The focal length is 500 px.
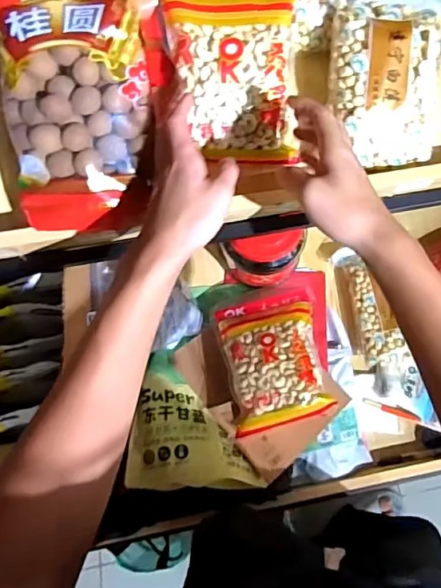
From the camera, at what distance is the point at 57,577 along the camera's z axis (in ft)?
1.193

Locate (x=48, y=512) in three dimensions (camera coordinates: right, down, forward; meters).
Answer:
(-0.108, 0.135, 0.362)

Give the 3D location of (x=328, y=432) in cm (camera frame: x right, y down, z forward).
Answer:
(17.2, 20.8, 81.6)

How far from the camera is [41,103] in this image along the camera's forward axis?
45.7cm

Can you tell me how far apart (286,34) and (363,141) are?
13.9 cm

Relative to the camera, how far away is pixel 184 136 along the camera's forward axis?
0.437m

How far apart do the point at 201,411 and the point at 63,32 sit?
57.6cm

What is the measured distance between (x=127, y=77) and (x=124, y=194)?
11.0 cm

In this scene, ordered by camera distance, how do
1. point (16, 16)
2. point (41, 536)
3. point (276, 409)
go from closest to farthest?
1. point (41, 536)
2. point (16, 16)
3. point (276, 409)

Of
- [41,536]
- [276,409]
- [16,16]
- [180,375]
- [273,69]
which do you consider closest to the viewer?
[41,536]

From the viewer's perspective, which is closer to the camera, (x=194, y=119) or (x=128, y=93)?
(x=128, y=93)

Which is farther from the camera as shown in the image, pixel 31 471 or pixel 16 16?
pixel 16 16

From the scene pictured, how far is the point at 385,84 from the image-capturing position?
476mm

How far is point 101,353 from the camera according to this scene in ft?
1.313

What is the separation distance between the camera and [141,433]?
790mm

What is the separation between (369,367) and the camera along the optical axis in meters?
0.830

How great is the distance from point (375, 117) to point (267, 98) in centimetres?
11.5

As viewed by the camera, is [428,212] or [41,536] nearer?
[41,536]

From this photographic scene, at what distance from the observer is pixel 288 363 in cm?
75.3

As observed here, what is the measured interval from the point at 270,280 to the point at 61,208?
0.417 m

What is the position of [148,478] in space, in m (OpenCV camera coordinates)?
(-0.094, 0.246, 0.758)

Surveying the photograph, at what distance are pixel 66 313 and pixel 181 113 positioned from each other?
279mm

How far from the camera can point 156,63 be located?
523 mm
